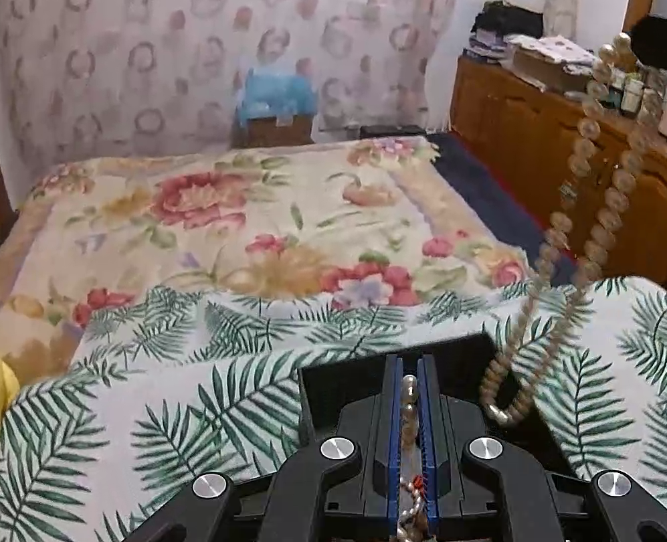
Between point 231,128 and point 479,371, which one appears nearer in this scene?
point 479,371

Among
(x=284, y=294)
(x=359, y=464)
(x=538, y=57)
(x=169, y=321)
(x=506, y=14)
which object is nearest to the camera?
(x=359, y=464)

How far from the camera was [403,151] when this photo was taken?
4.370 ft

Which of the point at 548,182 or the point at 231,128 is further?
the point at 231,128

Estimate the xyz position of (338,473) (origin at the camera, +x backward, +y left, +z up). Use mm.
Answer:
(-76, 0, -41)

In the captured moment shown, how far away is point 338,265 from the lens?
849mm

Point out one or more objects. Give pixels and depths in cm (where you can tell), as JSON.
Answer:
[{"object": "floral blanket", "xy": [251, 219], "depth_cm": 99.7}, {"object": "wooden cabinet", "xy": [665, 185], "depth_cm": 99.0}, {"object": "dark jewellery tray", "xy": [331, 383], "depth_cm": 24.5}, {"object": "pearl necklace", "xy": [587, 158]}, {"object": "palm-leaf cloth", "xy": [645, 386], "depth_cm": 27.5}]

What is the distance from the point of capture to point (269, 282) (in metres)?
0.79

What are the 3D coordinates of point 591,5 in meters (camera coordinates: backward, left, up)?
(-1.423, -1.203, 1.343)

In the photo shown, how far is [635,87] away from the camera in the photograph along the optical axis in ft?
4.14

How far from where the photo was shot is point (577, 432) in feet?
0.82

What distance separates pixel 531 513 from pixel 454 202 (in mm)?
1109

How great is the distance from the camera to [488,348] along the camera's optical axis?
0.830 ft

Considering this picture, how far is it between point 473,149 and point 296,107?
942mm

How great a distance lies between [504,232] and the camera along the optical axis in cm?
98.2

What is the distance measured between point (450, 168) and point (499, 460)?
50.46 inches

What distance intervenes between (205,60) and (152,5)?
39.4cm

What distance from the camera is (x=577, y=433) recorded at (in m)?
0.25
